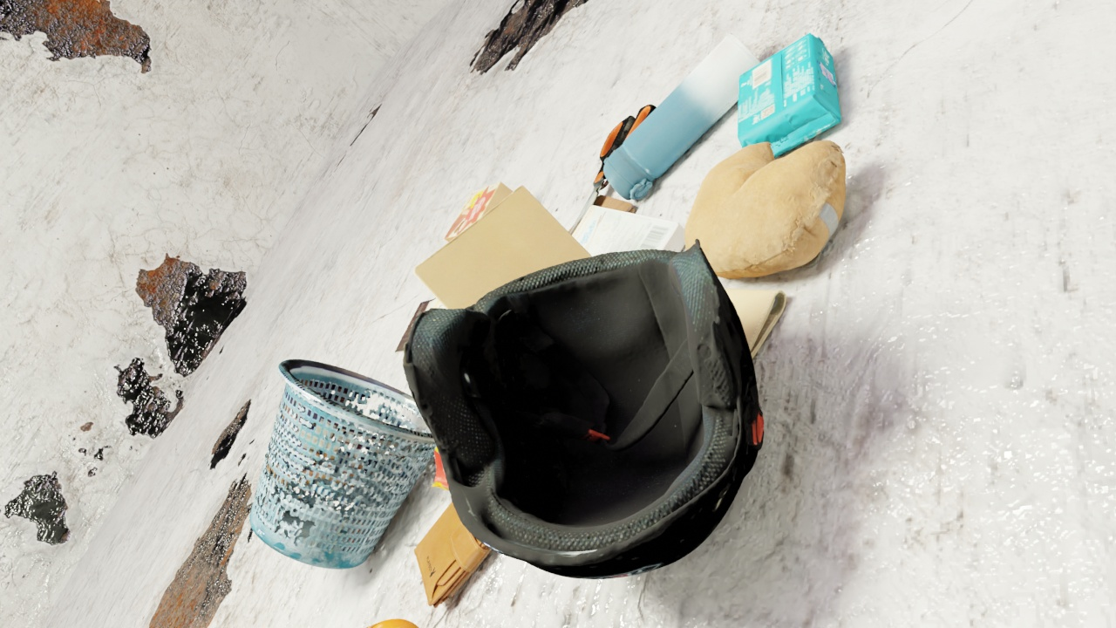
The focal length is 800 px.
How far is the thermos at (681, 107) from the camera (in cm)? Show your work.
Opposite edges: (749, 51), (613, 189)
Physical size across the view ≈ 23.1 cm
Size in pixels = √((749 - 613)² + (189 - 51)²) = 194 px
Depth = focal length · physical size / size in pixels = 800 · 23.1 / 194 = 95.3 cm
